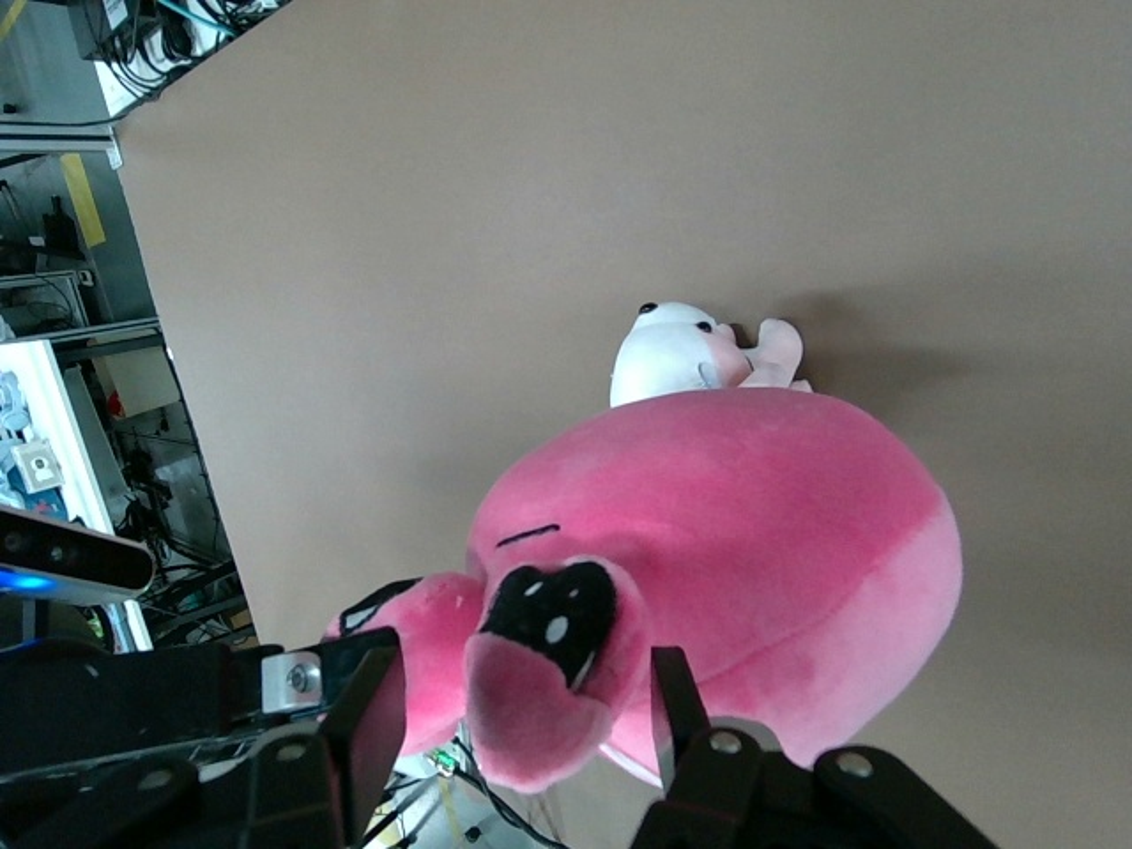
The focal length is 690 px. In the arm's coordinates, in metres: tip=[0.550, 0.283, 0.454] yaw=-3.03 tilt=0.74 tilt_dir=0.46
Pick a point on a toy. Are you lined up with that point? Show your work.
Toy: pixel (741, 531)
Where the gripper would land if it went straight down: (525, 676)
Offset right in the picture: about 0.016 m
Offset up in the picture: about 0.011 m
Picture right, in the arm's axes = (cos(yaw), sin(yaw)) = (cos(-3.03), sin(-3.03)) = (-0.994, -0.111)
Picture up, in the arm's axes = (-sin(yaw), cos(yaw)) = (0.111, -0.994)
Move = offset right * picture right + offset up * picture up = 0.016 * (-0.994, -0.111) + 0.011 * (0.111, -0.994) = (-0.015, -0.013) m
Goal = tip + move = (0.550, 0.283) + (-0.015, -0.013) = (0.535, 0.270) m
Distance to move = sqrt((-0.015)^2 + (-0.013)^2) = 0.01985 m
Lined up (within 0.02 m)? 0.01985 < 0.02, so yes
